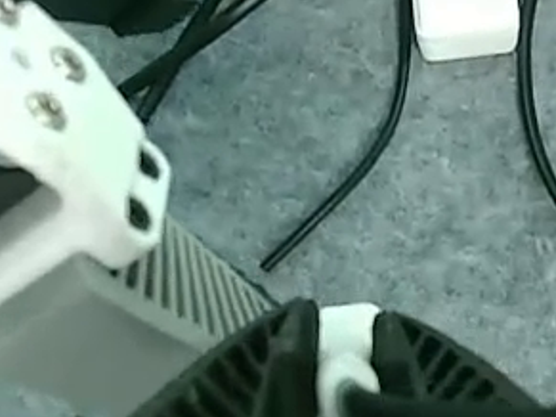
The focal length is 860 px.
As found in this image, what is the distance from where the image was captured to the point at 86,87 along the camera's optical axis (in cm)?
11.6

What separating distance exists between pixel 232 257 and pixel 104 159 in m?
0.15

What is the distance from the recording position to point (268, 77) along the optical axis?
0.865ft

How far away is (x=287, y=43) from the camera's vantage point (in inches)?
10.40

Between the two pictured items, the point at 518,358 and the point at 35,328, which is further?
the point at 518,358

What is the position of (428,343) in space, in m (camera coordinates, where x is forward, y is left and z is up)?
(0.117, -0.020, -0.018)

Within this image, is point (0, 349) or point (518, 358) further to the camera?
point (518, 358)

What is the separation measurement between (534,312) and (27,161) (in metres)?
0.17

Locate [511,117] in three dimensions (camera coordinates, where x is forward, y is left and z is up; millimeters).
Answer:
(244, -68, 26)

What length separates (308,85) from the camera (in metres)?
0.26

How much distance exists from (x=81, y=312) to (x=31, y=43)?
1.35 inches

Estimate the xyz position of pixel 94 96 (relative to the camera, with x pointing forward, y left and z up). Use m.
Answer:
(0.116, 0.024, 0.015)

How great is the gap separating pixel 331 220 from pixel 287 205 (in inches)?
0.54

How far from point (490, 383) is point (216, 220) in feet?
0.53

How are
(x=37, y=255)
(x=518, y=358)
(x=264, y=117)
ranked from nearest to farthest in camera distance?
(x=37, y=255), (x=518, y=358), (x=264, y=117)

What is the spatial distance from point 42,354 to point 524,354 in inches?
5.94

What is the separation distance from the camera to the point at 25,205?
0.11 metres

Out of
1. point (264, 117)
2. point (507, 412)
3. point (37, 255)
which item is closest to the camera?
point (507, 412)

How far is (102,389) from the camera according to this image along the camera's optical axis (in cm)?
13.0

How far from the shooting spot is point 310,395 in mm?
118

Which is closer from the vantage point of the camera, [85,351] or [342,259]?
[85,351]

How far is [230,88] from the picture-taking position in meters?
0.27

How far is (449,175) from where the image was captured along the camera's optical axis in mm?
246
